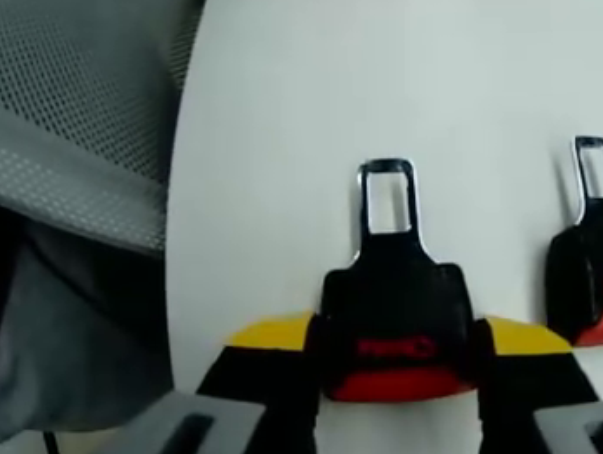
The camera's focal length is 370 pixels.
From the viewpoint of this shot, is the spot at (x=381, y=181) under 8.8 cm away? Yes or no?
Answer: no
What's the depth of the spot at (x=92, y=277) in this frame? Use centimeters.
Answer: 15.7 cm
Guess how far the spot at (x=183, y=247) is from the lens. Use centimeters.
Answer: 15.9 cm
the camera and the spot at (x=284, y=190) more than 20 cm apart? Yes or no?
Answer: no
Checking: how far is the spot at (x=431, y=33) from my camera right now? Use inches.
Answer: 6.4 in
